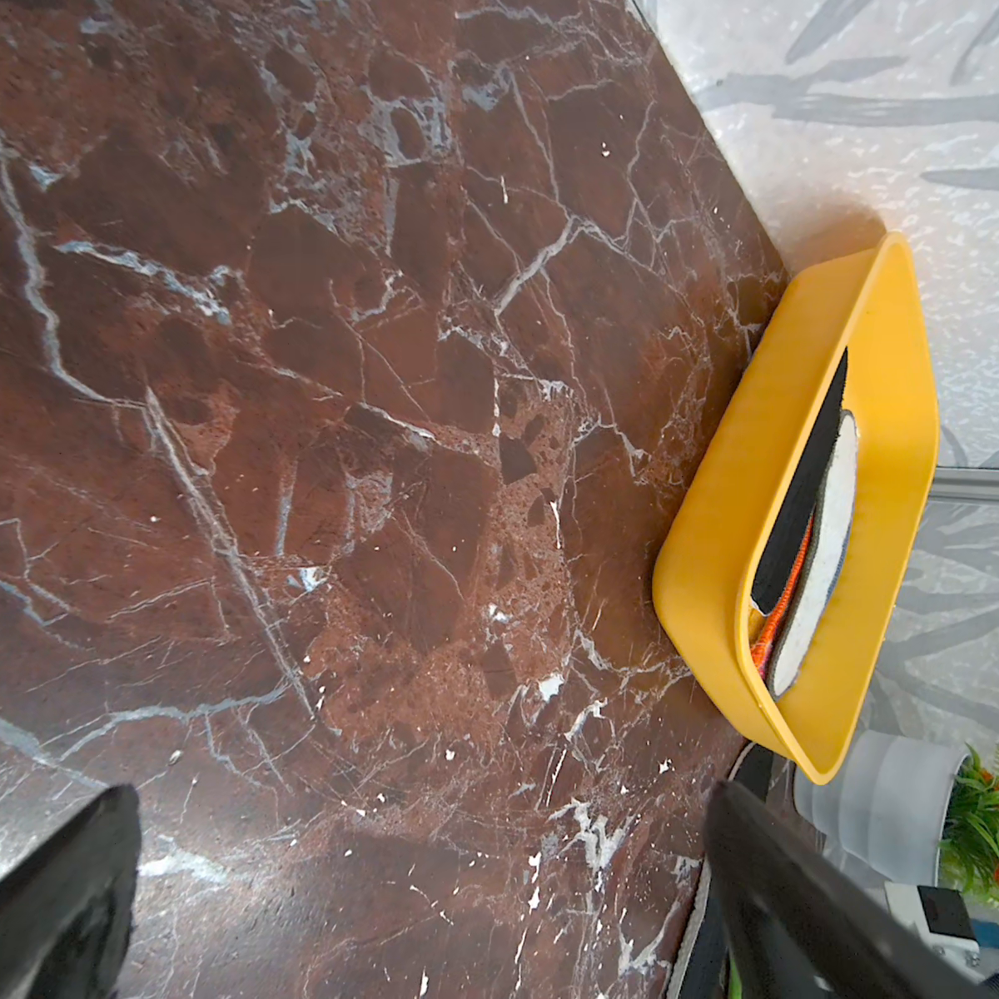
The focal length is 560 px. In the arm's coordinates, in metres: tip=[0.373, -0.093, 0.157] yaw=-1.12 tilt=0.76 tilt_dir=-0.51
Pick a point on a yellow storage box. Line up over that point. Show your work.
Yellow storage box: at (847, 303)
Where the gripper would land: (191, 623)
Gap right in the picture ≈ 0.414 m
Gap up in the picture ≈ 0.155 m
Picture right, in the arm's axes = (cos(yaw), sin(yaw)) = (cos(-1.12), sin(-1.12)) = (0.436, -0.900)
Picture up, in the arm's axes = (-sin(yaw), cos(yaw)) = (0.900, 0.436)
Move = gap right * picture right + gap up * picture up = 0.414 * (0.436, -0.900) + 0.155 * (0.900, 0.436) = (0.320, -0.305) m
Goal = tip + move = (0.373, -0.093) + (0.320, -0.305) = (0.693, -0.398) m
Length of the move = sqrt(0.320^2 + (-0.305)^2) = 0.442 m
Lined up already (within 0.02 m)? 0.442 >= 0.02, so no
